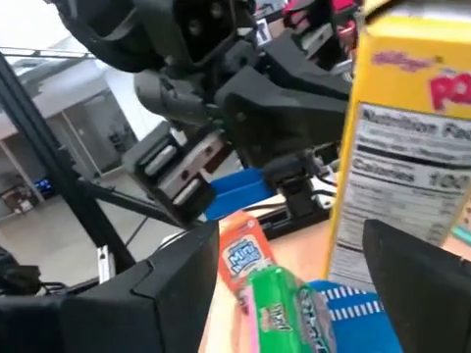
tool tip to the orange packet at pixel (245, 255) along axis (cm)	25.8
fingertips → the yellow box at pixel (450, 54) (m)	0.069
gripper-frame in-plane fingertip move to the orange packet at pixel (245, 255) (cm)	left: 3.0, down: 18.6
